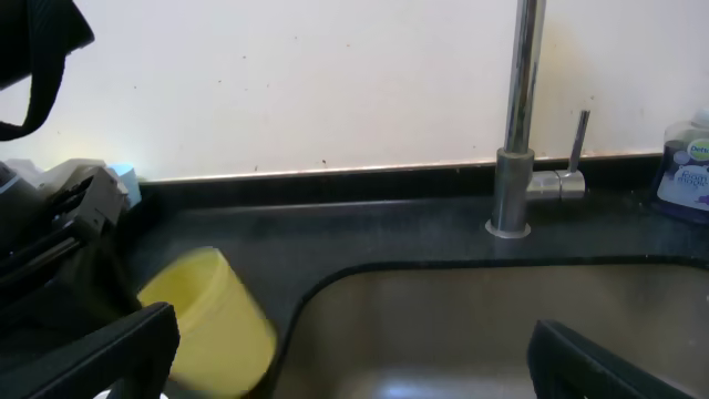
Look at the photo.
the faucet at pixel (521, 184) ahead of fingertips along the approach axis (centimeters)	27
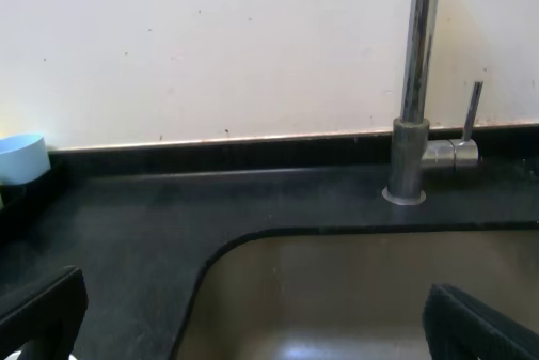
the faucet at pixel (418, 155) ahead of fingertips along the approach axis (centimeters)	27
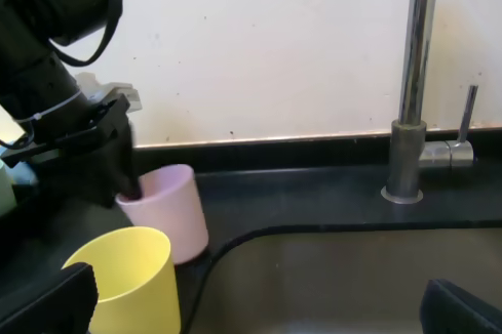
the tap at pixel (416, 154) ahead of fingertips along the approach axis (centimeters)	27
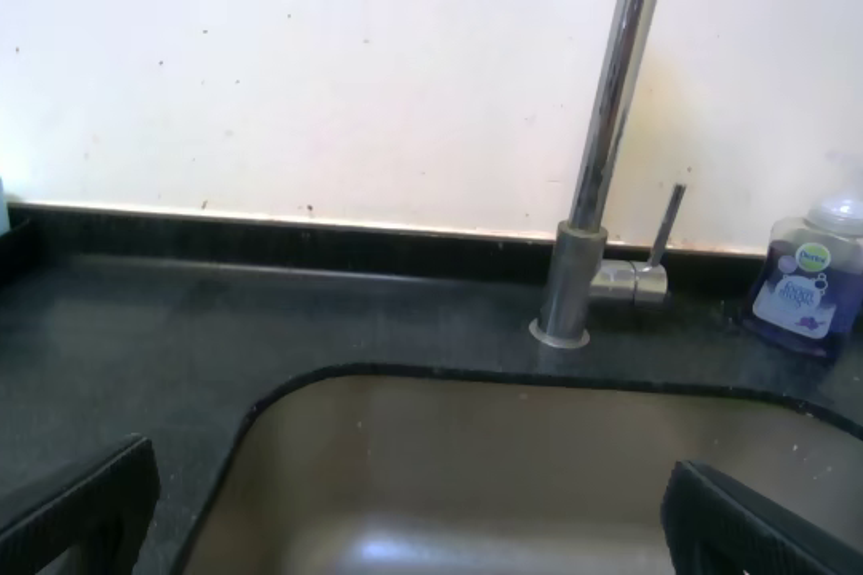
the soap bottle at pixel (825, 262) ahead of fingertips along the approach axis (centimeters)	30
